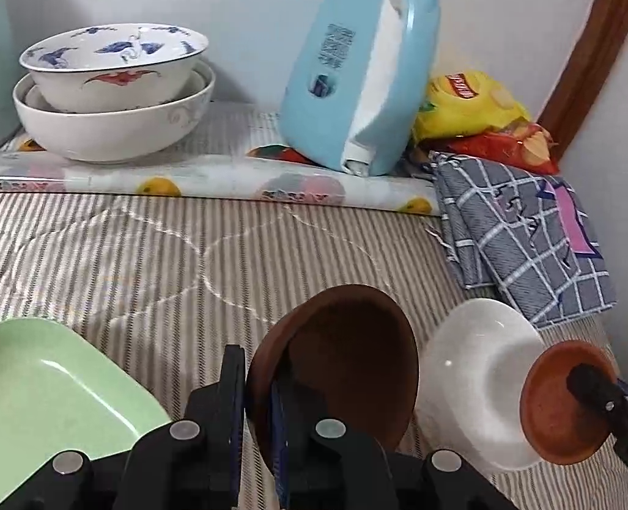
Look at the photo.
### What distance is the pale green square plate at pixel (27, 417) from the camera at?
147mm.

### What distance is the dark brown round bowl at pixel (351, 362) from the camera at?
134mm.

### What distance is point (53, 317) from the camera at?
204mm.

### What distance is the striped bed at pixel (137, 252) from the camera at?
259mm.

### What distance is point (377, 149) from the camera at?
357mm.

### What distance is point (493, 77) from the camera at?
498mm.

